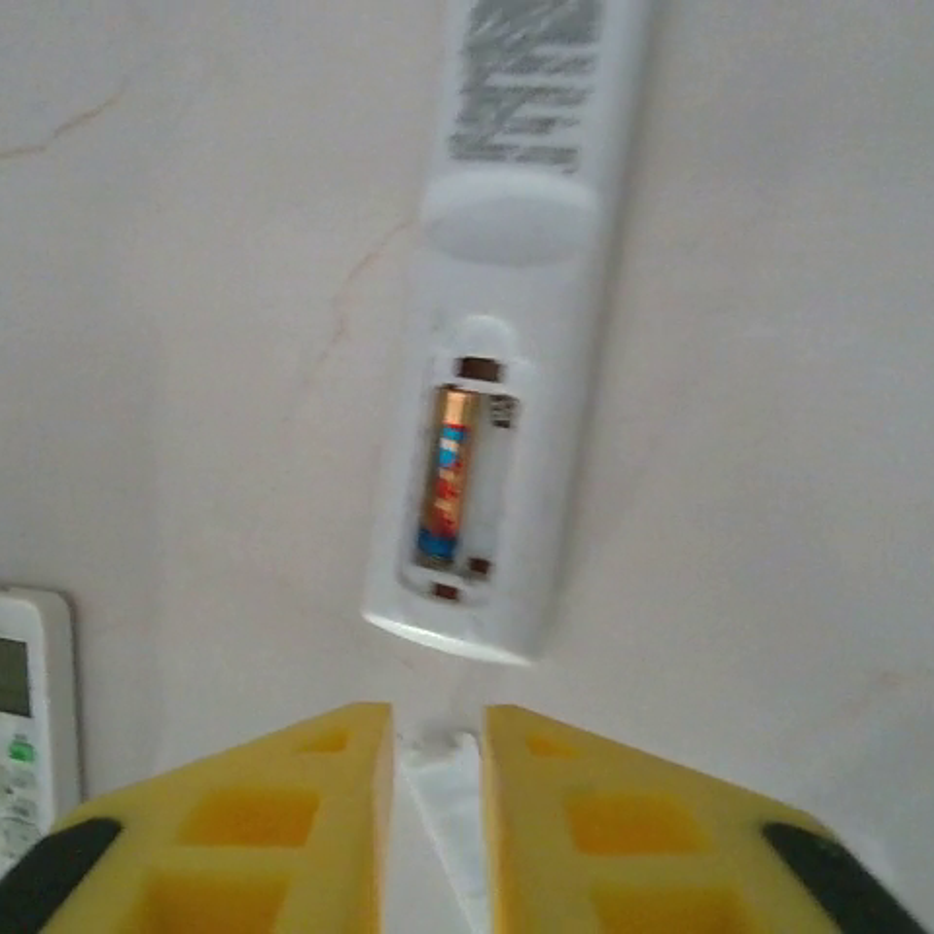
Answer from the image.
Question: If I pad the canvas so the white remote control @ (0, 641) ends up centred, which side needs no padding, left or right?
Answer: Right.

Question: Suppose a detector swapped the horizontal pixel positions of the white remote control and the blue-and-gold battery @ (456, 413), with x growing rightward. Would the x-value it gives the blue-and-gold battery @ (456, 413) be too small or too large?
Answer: Too small.

